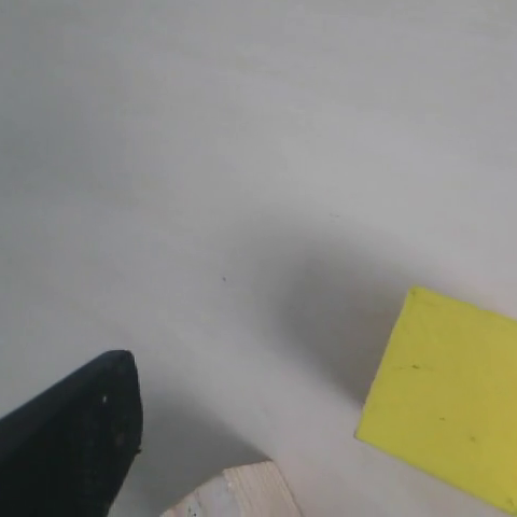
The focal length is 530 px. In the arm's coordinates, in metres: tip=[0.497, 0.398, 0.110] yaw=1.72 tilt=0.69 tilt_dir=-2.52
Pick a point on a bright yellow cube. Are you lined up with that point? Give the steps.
Bright yellow cube: at (461, 410)
Going straight down, the gripper lands at: (414, 380)
Gap right in the image ≈ 0.017 m
Gap up in the image ≈ -0.010 m
Image right, in the arm's axes = (cos(yaw), sin(yaw)) = (cos(1.72), sin(1.72)) = (-0.149, 0.989)
Image up, in the arm's axes = (-sin(yaw), cos(yaw)) = (-0.989, -0.149)
Move = gap right × image right + gap up × image up = 0.017 × (-0.149, 0.989) + (-0.010) × (-0.989, -0.149) = (0.007, 0.018) m
New position = tip + move = (0.497, 0.398) + (0.007, 0.018) = (0.504, 0.416) m
Distance to move = √(0.007² + 0.018²) = 0.019 m
Lined up (within 0.02 m)? 0.019 < 0.02, so yes
